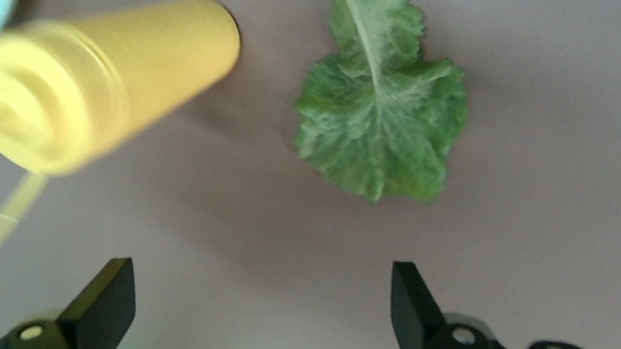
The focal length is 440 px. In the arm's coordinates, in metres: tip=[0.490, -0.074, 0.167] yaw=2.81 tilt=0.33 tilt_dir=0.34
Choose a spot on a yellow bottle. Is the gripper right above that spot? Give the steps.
Yellow bottle: pixel (59, 92)
Spot straight below the gripper: (336, 127)
Error right in the image ~ -0.088 m
Error up in the image ~ 0.062 m
Image right, in the arm's axes = (cos(yaw), sin(yaw)) = (cos(2.81), sin(2.81)) = (-0.946, 0.326)
Image up, in the arm's axes = (-sin(yaw), cos(yaw)) = (-0.326, -0.946)
Move = error right * image right + error up * image up = -0.088 * (-0.946, 0.326) + 0.062 * (-0.326, -0.946) = (0.063, -0.087) m
New position = tip + move = (0.490, -0.074) + (0.063, -0.087) = (0.553, -0.161) m
Distance to move = sqrt(0.063**2 + (-0.087)**2) = 0.107 m
Lined up (within 0.02 m)? 0.107 >= 0.02, so no
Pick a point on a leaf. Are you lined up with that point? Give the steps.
Leaf: pixel (382, 112)
Spot straight below the gripper: (336, 127)
Error right in the image ~ 0.031 m
Error up in the image ~ 0.013 m
Image right, in the arm's axes = (cos(yaw), sin(yaw)) = (cos(2.81), sin(2.81)) = (-0.946, 0.326)
Image up, in the arm's axes = (-sin(yaw), cos(yaw)) = (-0.326, -0.946)
Move = error right * image right + error up * image up = 0.031 * (-0.946, 0.326) + 0.013 * (-0.326, -0.946) = (-0.034, -0.002) m
New position = tip + move = (0.490, -0.074) + (-0.034, -0.002) = (0.456, -0.076) m
Distance to move = sqrt((-0.034)**2 + (-0.002)**2) = 0.034 m
Lined up (within 0.02 m)? 0.034 >= 0.02, so no
